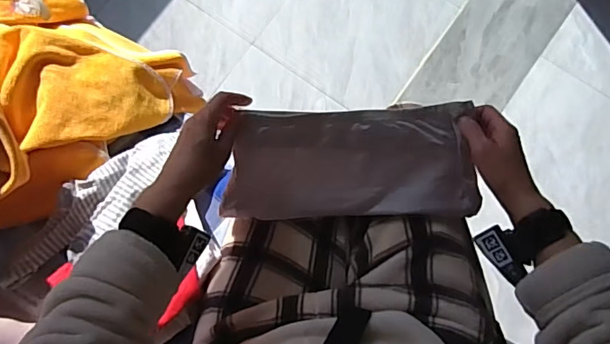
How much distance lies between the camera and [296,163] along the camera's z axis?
23.81 inches

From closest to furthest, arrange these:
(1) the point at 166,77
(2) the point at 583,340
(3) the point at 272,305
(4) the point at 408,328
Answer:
(2) the point at 583,340, (4) the point at 408,328, (3) the point at 272,305, (1) the point at 166,77

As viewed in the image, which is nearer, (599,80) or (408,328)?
(408,328)

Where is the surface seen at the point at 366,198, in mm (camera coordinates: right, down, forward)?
(80, 34, 623)

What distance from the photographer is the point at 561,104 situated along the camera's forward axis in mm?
1215

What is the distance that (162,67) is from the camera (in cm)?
77.6

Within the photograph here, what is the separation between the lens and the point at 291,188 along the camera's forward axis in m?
0.612

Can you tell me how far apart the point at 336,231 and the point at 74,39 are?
0.480m

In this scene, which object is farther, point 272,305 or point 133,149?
point 133,149

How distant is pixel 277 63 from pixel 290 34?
0.091 m

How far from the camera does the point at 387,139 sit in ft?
1.971

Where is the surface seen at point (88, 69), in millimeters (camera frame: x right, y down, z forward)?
(-319, -151, 709)

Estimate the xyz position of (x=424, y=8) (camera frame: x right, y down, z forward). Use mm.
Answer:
(322, -440, 1296)

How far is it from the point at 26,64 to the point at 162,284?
41.6 cm

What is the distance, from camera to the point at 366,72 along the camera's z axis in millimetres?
1272

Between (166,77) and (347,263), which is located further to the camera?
(166,77)

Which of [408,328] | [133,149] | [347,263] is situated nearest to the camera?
[408,328]

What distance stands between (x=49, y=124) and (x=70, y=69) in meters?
0.089

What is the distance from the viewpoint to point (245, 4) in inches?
52.36

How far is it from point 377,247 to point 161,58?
458 millimetres

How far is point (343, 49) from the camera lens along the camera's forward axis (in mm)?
1292

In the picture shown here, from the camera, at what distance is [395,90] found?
4.140 feet

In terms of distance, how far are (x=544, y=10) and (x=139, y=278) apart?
126.0 centimetres
